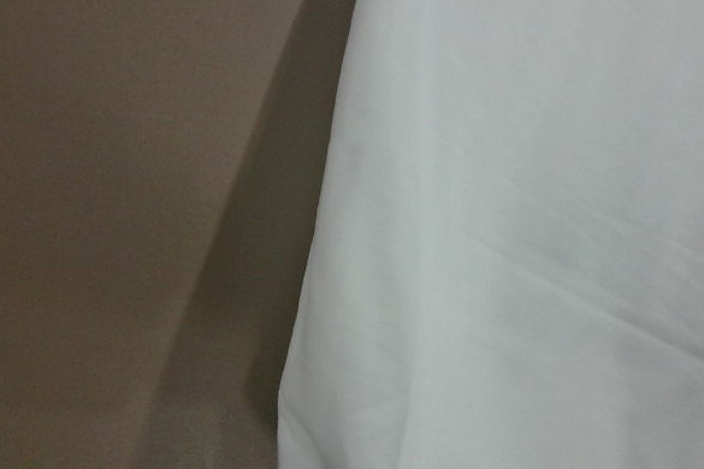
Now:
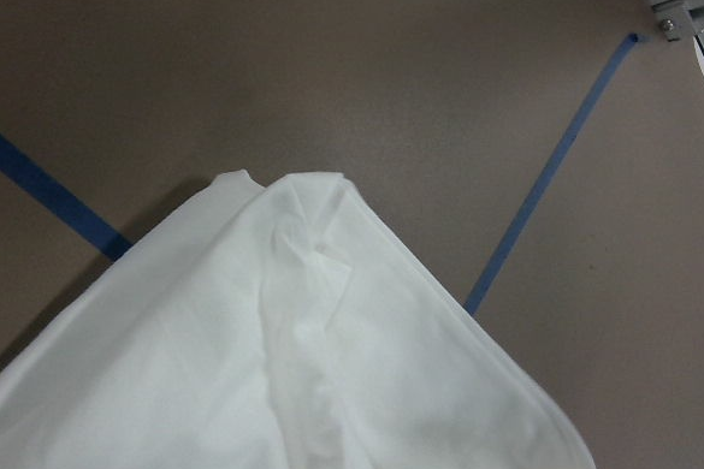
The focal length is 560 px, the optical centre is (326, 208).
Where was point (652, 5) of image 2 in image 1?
out of view
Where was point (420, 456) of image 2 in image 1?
out of view
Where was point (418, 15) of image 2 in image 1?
out of view
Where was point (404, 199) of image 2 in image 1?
out of view
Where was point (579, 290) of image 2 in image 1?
out of view
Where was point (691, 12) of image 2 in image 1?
out of view
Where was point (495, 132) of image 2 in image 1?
out of view
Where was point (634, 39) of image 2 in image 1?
out of view
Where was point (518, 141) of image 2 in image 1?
out of view
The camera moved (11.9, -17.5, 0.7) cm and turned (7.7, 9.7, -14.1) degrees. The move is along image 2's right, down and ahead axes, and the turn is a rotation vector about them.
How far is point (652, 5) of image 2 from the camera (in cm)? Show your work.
Match in image 1: out of view, so can't triangulate
Estimated depth ~ 41.3 cm
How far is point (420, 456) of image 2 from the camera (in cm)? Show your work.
Match in image 1: out of view, so can't triangulate
Estimated depth ~ 27.8 cm
